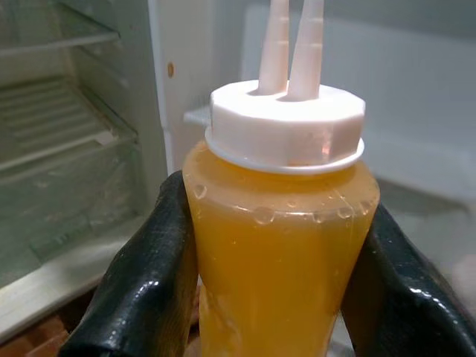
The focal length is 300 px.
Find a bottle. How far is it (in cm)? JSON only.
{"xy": [283, 195], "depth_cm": 6.0}
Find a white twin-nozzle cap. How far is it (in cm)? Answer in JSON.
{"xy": [277, 124], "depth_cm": 5.7}
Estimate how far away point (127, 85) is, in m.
0.49
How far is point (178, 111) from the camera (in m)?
0.33
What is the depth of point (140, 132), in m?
0.54
